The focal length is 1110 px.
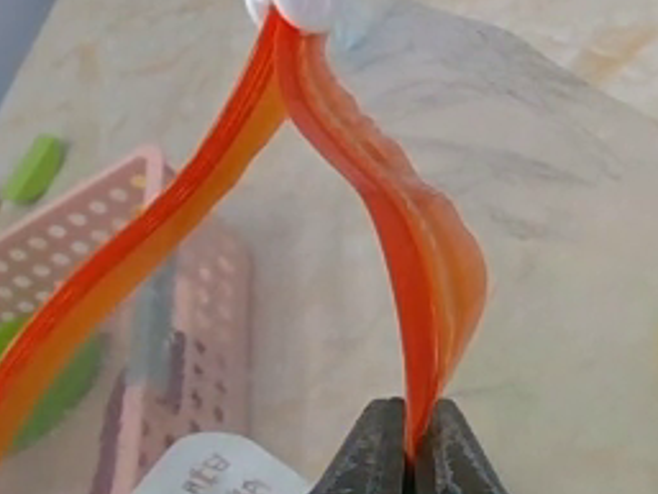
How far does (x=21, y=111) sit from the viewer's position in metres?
0.882

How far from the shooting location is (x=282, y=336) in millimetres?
548

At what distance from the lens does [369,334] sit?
510 mm

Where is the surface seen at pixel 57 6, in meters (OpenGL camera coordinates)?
(-0.222, 0.199, -0.948)

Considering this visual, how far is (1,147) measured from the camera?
2.867 feet

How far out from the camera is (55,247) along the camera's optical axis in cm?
60.1

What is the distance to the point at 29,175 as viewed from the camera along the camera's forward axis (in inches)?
30.87

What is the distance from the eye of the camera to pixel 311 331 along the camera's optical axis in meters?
0.536

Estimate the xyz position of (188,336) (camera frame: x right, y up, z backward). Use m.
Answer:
(-0.062, -0.041, -0.508)

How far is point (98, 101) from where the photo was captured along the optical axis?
810 mm

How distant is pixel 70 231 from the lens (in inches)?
23.66

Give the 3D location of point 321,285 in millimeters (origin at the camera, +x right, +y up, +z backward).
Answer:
(-2, -19, -549)
